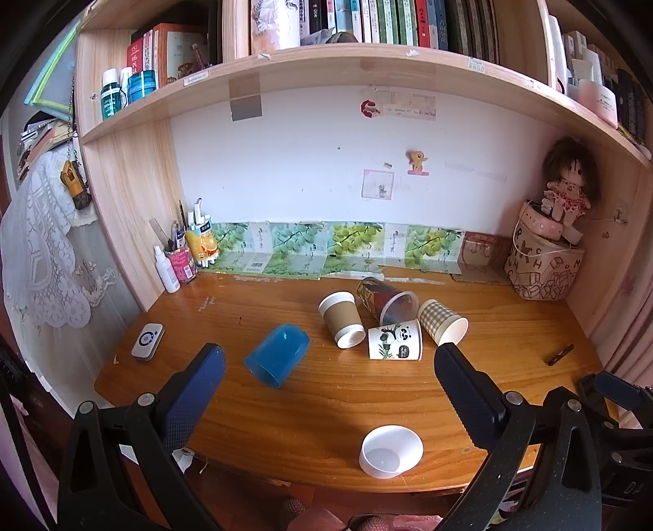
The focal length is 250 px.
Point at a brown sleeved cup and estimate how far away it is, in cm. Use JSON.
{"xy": [341, 320], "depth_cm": 41.6}
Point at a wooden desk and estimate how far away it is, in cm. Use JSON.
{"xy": [310, 404], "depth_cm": 34.4}
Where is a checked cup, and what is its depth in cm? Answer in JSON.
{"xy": [443, 327], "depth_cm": 38.3}
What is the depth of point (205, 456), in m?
0.26
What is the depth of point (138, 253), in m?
0.48
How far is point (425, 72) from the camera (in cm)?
22.5
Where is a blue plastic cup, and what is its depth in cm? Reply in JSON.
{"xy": [278, 353], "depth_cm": 36.5}
